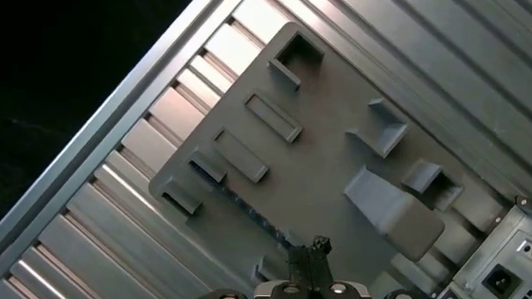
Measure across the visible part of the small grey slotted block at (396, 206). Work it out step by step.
True size ≈ 2.8 cm
Edges: (377, 229), (408, 193)
Apparent size = √((408 - 377)² + (229 - 193)²) = 48 px
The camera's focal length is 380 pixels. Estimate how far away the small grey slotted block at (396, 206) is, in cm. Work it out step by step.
Distance from the camera = focal length · true size / apparent size = 380 · 2.8 / 48 = 22.2 cm
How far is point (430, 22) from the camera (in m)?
0.35
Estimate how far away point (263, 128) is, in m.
0.35
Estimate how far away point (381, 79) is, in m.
0.35
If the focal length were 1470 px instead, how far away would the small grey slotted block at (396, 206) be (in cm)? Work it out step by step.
Distance from the camera = focal length · true size / apparent size = 1470 · 2.8 / 48 = 85.8 cm
